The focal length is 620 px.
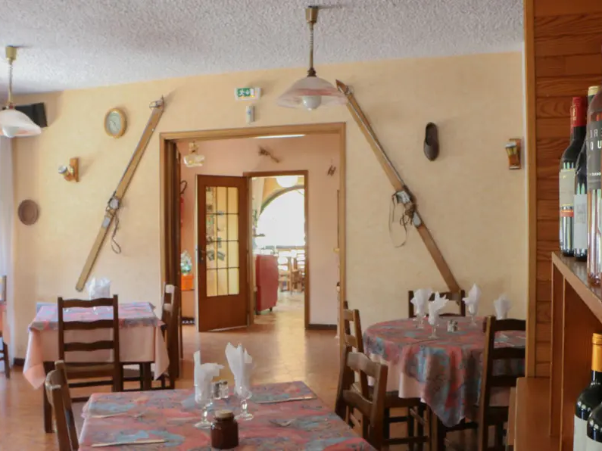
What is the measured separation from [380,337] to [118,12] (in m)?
2.62

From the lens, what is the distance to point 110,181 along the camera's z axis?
6078 millimetres

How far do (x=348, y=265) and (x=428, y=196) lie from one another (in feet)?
2.97

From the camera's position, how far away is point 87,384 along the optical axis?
14.4ft

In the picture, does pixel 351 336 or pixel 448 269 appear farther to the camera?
pixel 448 269

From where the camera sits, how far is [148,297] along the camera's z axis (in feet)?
19.7

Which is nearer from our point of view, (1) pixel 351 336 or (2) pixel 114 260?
(1) pixel 351 336

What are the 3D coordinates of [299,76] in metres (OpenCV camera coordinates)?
(-0.01, -1.31, 5.49)

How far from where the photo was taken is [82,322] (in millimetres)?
4061

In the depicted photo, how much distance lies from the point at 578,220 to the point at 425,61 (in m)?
4.39

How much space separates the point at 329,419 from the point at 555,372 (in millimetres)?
1121

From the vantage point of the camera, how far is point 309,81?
388cm

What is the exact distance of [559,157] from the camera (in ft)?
5.35

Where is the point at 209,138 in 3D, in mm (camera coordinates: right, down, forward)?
(-862, -816, 5869)

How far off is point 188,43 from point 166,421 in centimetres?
323

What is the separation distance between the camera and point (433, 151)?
5162 mm

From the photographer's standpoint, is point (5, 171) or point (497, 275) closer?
point (497, 275)

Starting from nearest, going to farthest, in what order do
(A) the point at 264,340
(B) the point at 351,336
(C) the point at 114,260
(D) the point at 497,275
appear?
(B) the point at 351,336 → (D) the point at 497,275 → (C) the point at 114,260 → (A) the point at 264,340

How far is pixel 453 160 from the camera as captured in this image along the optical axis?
5185mm

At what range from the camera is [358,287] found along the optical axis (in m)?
5.42

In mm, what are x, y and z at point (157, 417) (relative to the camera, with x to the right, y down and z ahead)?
(-527, 703, 2284)

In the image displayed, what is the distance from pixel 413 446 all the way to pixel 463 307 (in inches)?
61.5

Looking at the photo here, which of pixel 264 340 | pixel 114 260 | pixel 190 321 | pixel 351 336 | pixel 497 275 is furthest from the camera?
pixel 190 321
